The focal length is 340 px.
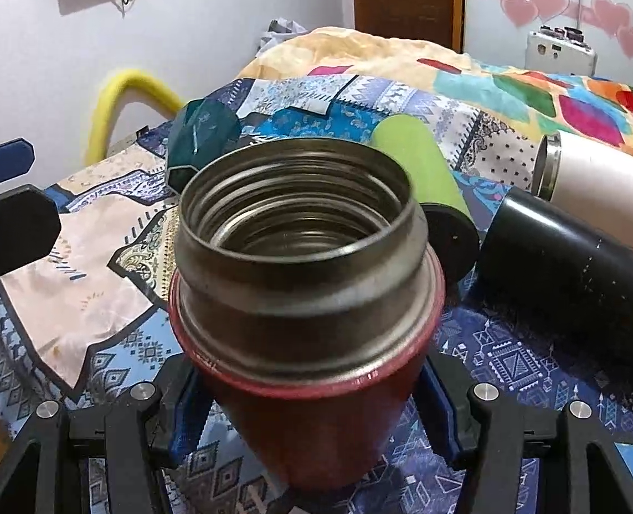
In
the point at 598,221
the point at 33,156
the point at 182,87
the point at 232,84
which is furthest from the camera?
the point at 182,87

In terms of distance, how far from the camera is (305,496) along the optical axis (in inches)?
4.69

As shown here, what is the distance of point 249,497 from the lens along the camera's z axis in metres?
0.119

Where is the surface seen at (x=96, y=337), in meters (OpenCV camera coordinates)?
(-0.136, 0.052, 0.177)

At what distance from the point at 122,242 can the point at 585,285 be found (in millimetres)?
330

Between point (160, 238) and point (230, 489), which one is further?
point (160, 238)

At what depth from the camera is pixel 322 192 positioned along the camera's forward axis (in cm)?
8.2

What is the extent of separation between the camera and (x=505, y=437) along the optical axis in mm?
56

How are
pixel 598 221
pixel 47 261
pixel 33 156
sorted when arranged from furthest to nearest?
pixel 47 261 > pixel 598 221 > pixel 33 156

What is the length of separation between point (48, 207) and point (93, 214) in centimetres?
29.5

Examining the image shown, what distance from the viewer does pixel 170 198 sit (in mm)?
309

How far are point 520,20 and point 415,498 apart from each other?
7.160 ft

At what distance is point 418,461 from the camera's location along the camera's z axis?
0.419 ft

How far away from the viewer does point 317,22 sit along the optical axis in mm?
2054

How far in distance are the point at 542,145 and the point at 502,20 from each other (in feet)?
6.274

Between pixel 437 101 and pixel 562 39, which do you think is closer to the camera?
pixel 437 101

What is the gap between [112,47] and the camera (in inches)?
36.83

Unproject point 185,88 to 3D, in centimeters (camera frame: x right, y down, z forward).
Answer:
(-59.1, -75.9, 133.3)

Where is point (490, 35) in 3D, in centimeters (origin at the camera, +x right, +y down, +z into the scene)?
(102.8, -127.1, 149.3)

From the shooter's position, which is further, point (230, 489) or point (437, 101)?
point (437, 101)

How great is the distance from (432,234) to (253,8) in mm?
1921

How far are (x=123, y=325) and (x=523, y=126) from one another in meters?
0.587

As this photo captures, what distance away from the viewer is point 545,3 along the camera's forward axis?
1.171m
